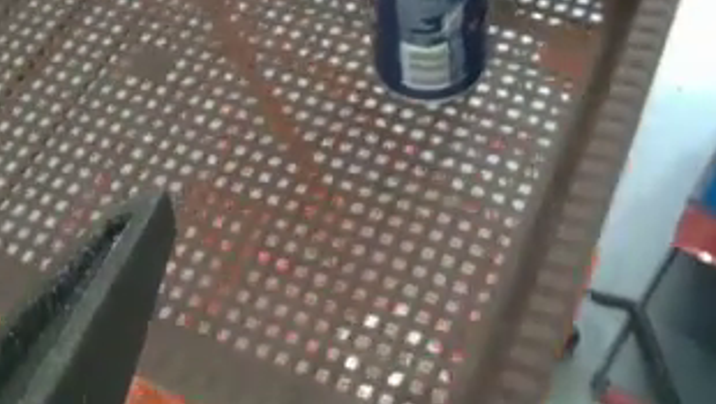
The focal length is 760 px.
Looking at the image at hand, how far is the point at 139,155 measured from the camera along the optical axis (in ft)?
1.39

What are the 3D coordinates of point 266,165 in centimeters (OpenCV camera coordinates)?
(-4.8, -1.9, 41.0)

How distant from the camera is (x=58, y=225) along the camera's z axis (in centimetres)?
40.5

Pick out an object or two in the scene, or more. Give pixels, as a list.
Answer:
- basket (638, 1)

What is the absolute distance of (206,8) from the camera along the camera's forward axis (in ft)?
1.58

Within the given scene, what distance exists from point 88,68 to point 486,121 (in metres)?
0.24

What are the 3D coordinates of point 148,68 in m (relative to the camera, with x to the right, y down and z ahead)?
(-0.122, -0.077, 0.458)

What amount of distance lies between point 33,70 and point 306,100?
0.17 metres

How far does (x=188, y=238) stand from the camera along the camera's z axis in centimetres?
39.1

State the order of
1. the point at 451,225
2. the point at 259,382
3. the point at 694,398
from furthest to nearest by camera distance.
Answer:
the point at 694,398 → the point at 451,225 → the point at 259,382

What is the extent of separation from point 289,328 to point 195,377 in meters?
0.08

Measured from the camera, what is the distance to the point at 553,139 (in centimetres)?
40.1

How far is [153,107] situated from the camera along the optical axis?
0.44 metres

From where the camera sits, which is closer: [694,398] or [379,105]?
[379,105]

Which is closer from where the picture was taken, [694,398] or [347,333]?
[347,333]

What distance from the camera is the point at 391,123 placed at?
16.42 inches

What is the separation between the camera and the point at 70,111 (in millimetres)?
447

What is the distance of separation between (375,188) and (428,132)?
0.04m
